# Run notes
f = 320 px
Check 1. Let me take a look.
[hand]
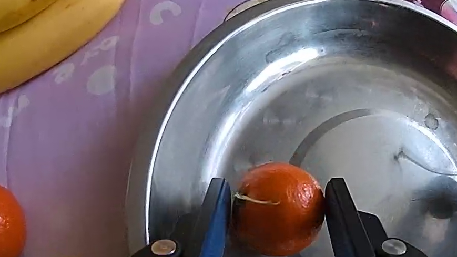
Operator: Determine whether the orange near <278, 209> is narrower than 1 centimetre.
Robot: no
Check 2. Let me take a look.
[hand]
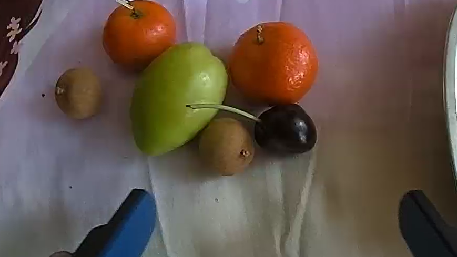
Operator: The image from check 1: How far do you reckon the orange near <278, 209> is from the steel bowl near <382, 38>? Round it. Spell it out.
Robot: thirteen centimetres
